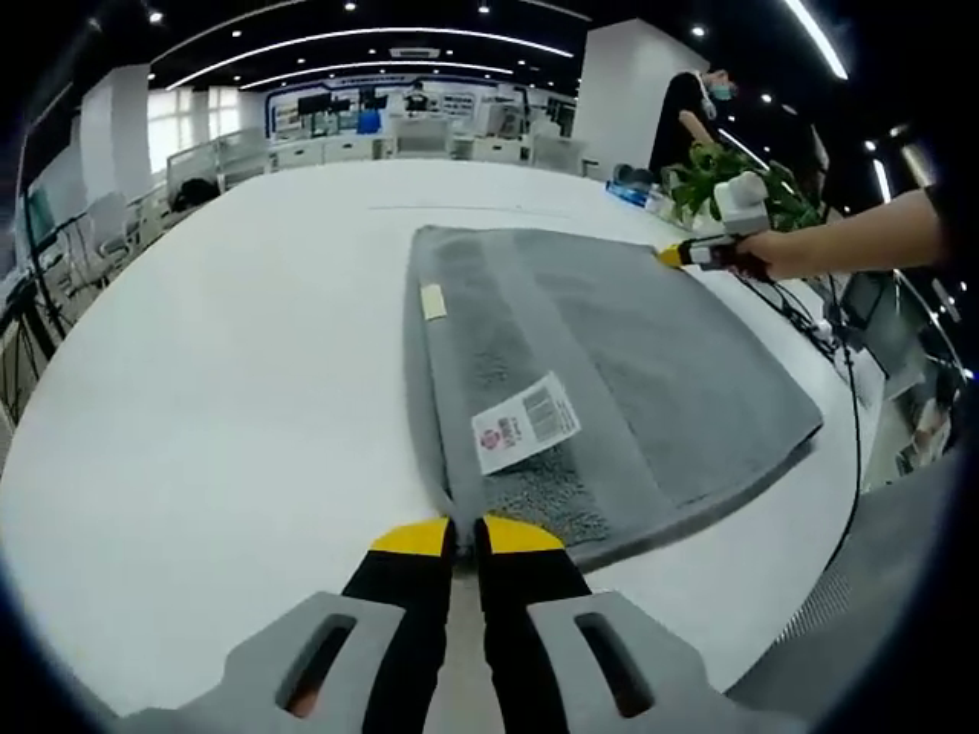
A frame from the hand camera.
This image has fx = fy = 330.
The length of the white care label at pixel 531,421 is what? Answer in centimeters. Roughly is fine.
4
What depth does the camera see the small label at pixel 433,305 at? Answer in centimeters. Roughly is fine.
23
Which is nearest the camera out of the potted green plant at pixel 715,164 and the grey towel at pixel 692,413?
grey towel
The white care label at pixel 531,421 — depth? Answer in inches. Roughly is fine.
6
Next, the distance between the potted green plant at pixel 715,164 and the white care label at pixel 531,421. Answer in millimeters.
800
